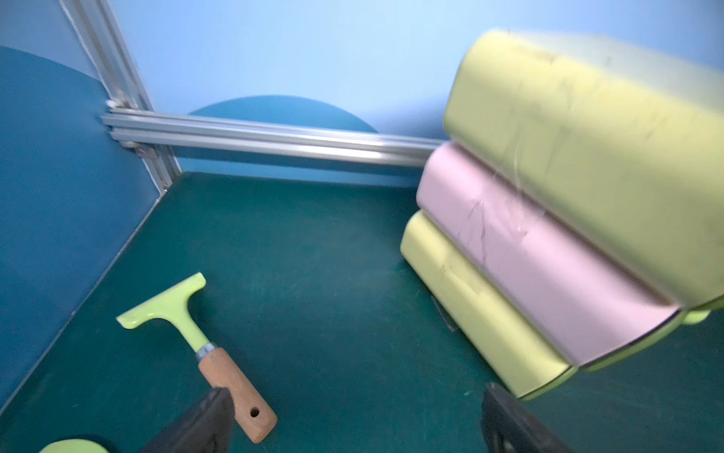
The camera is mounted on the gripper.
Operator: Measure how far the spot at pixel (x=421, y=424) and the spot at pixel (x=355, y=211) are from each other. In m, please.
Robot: 0.265 m
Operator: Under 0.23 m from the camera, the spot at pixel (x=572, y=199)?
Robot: Yes
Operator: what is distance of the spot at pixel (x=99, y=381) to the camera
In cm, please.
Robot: 21.9 cm
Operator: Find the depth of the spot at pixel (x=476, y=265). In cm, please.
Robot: 23.1 cm
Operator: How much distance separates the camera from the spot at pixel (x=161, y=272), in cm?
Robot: 29.4 cm
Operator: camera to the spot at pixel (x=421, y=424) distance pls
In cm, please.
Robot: 21.9 cm
